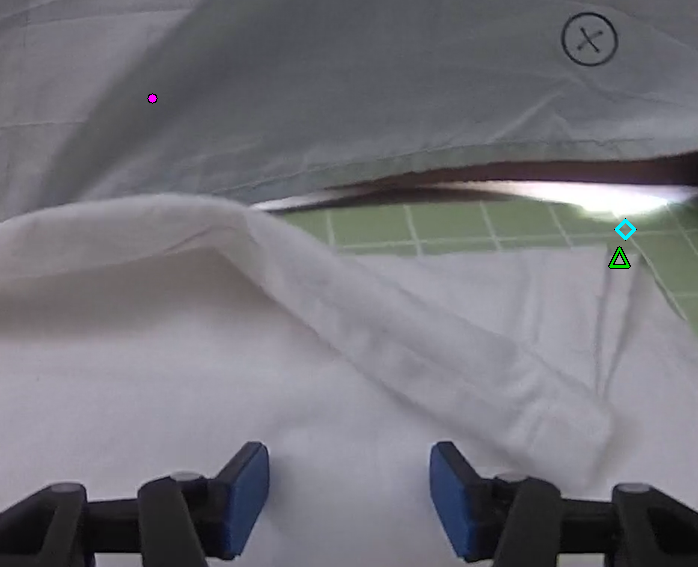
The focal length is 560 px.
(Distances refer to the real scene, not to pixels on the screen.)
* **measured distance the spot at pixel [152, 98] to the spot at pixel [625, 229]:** 0.238 meters
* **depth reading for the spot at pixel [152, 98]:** 0.225 meters
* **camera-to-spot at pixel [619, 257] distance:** 0.237 meters
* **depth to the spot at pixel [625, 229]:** 0.265 meters
